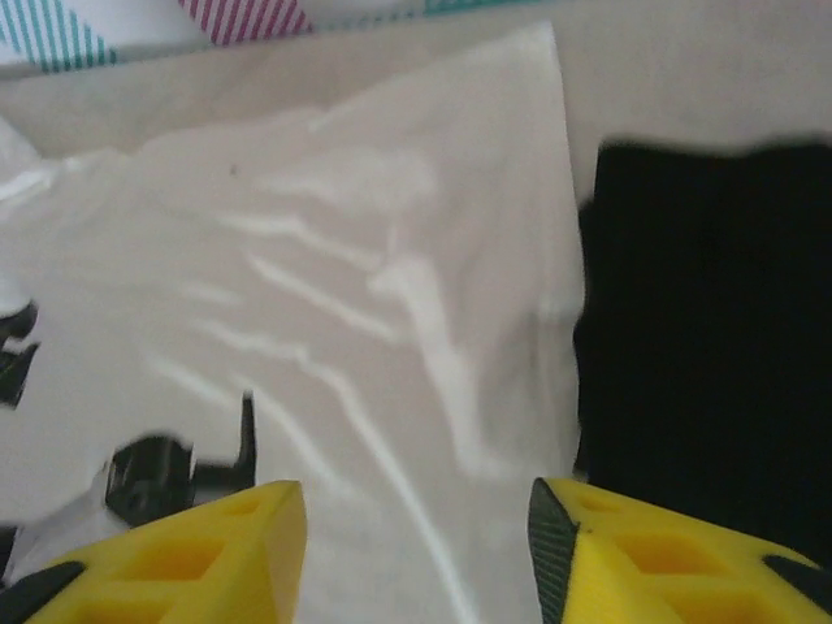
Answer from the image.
Question: Teleop check — nudging the hand 13 centimetres forward, would it still be short of the shirt at 325,260? Return JSON.
Answer: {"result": true}

Question: Should you shift left or right to be lined up with the shirt at 325,260? Return JSON.
Answer: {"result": "left"}

